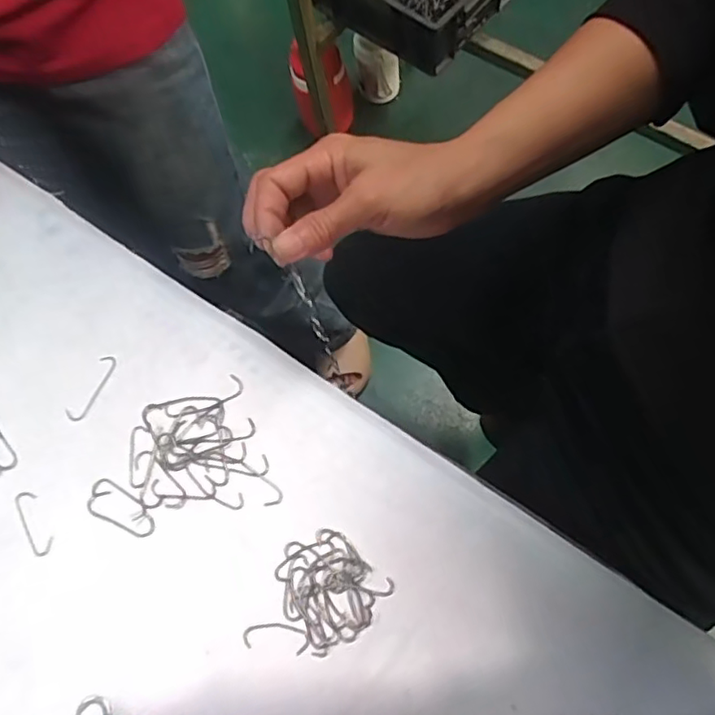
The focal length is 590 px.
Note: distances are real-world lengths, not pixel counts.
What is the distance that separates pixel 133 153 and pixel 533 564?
1.825ft

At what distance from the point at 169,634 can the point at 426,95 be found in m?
1.358

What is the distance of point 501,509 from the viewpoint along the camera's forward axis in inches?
13.67

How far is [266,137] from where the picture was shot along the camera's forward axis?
1450 mm

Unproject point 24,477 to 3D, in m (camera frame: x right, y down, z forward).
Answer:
(-0.202, 0.072, 0.382)

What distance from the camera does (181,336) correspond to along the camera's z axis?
0.403 m

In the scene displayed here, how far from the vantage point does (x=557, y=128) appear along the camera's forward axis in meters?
0.314

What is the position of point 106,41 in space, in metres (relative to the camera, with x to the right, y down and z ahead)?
(-0.231, -0.293, 0.544)

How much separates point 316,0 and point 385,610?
3.573 feet

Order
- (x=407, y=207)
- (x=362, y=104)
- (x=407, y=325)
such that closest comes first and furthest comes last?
(x=407, y=207) < (x=407, y=325) < (x=362, y=104)

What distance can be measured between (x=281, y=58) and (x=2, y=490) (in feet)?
4.448

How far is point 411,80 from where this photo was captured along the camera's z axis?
54.52 inches

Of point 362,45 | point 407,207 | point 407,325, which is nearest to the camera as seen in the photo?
point 407,207

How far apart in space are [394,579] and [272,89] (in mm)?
1381

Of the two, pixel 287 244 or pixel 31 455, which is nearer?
pixel 287 244

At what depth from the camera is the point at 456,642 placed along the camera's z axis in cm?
32.7

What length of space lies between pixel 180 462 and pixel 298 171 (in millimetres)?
191

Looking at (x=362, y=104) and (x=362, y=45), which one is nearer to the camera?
(x=362, y=45)

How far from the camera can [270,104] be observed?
1.441m

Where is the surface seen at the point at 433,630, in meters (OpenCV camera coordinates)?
(0.042, 0.148, 0.331)

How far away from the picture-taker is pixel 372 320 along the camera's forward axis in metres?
0.714

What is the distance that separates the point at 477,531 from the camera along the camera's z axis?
34.4cm

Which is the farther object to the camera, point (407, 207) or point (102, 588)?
point (102, 588)
